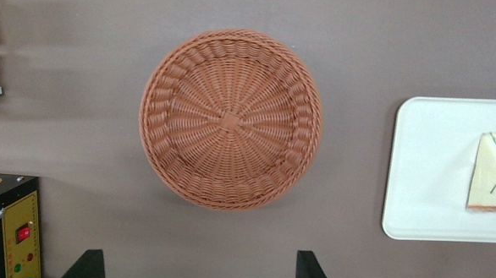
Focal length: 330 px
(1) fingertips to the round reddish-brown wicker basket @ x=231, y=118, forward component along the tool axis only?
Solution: Approximately 0.415 m.
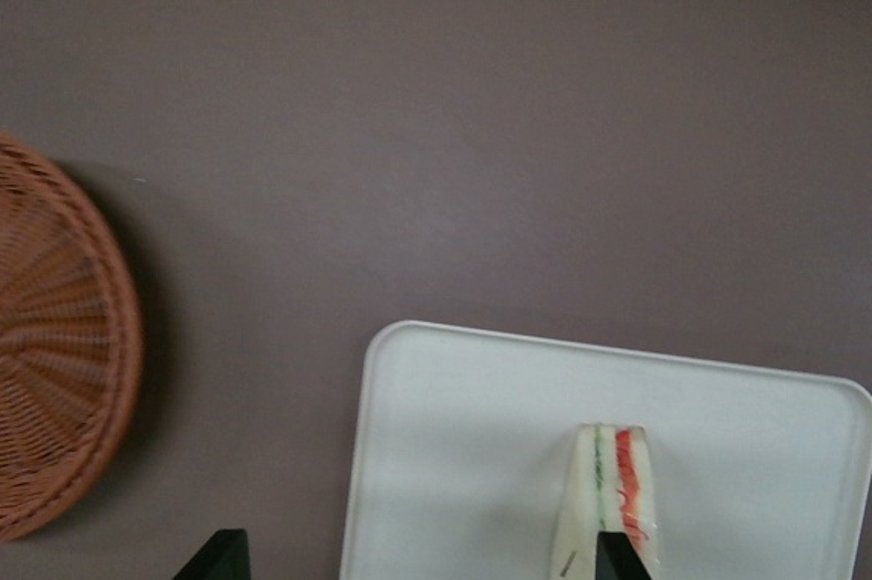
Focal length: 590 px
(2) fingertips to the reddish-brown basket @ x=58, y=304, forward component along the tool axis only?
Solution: Approximately 0.277 m.
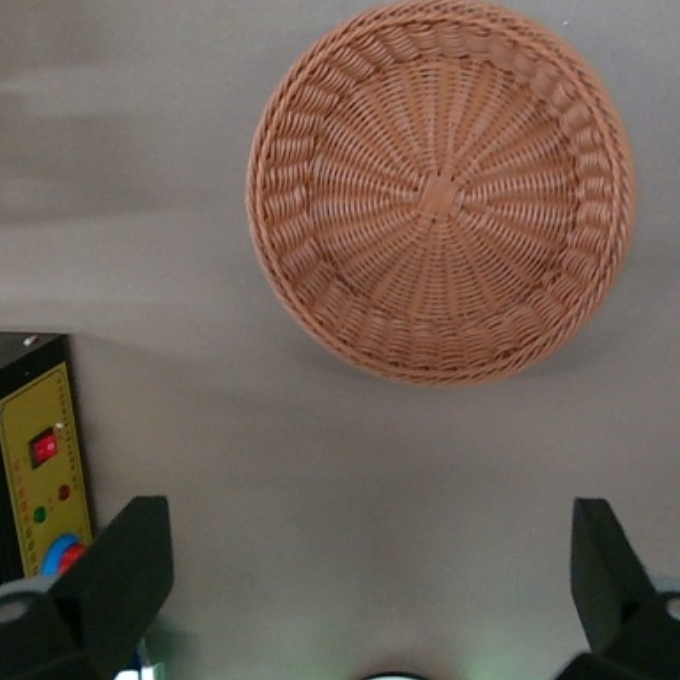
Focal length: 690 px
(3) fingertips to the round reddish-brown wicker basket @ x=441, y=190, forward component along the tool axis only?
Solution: Approximately 0.408 m.
